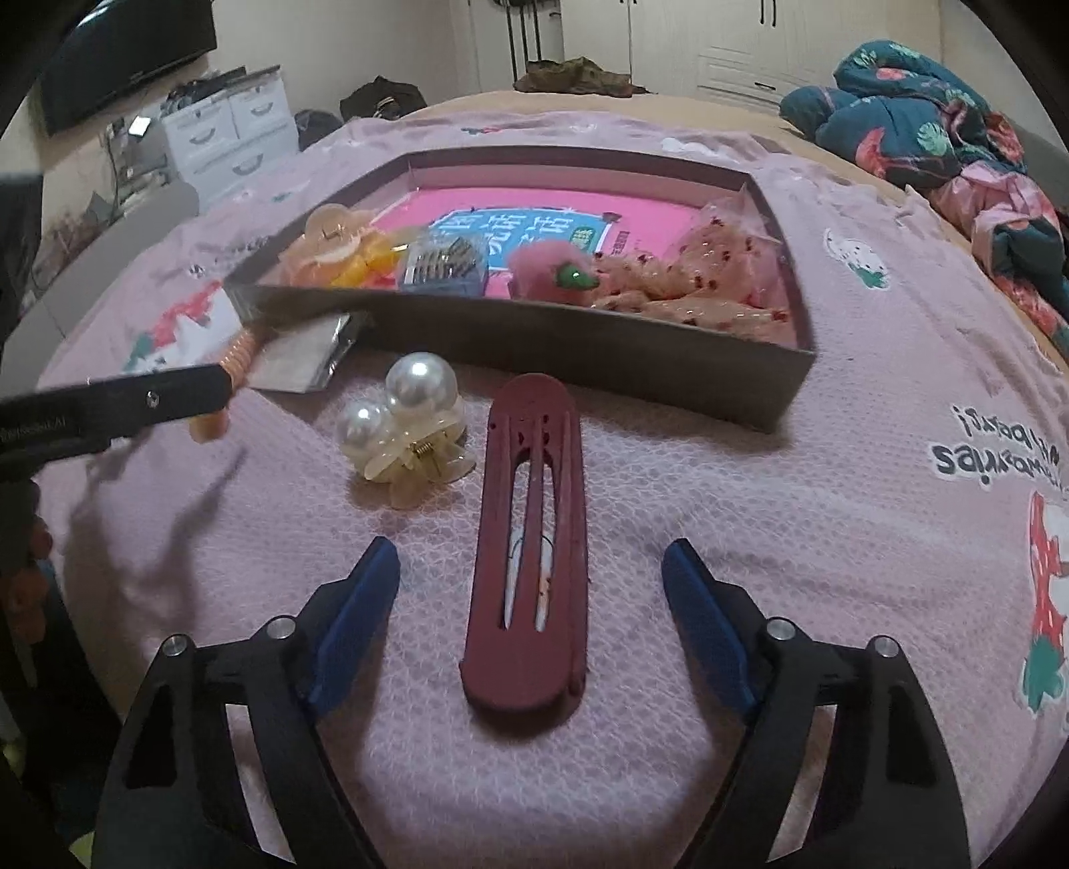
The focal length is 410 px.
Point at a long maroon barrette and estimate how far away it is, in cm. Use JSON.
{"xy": [532, 542], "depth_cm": 11.5}
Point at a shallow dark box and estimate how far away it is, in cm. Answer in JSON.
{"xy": [602, 348], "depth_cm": 13.9}
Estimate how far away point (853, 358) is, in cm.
15.6
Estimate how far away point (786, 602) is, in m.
0.096
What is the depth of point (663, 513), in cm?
12.1
